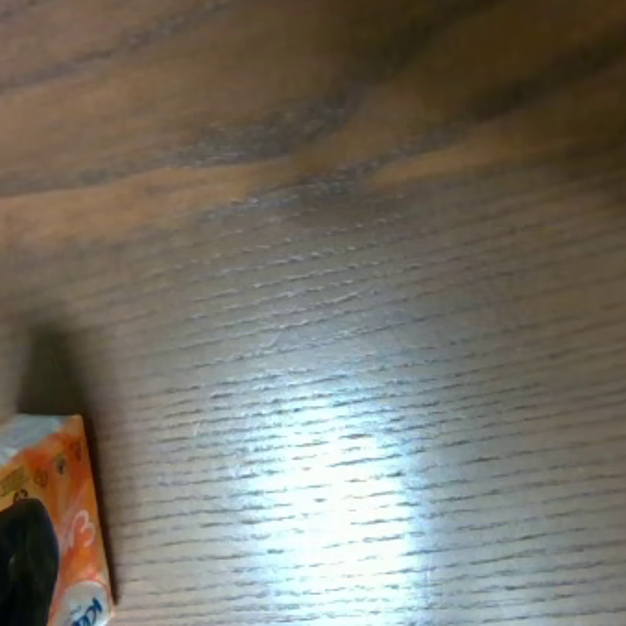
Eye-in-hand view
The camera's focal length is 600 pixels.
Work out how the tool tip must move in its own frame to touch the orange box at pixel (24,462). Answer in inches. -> left by 3, down by 1 and forward by 2
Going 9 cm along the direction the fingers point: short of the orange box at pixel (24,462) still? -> No
